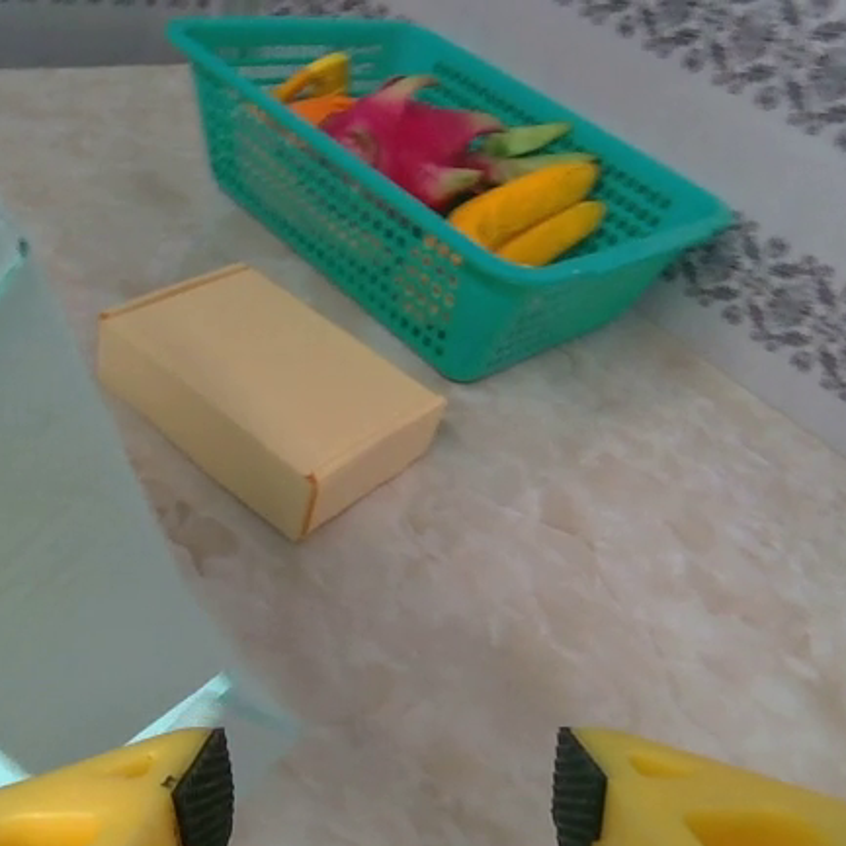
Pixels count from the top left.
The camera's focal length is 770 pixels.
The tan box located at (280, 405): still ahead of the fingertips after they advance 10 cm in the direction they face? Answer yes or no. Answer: Yes.
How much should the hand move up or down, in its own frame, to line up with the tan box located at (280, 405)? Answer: 5.7 cm down.
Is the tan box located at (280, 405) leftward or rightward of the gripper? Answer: Left.
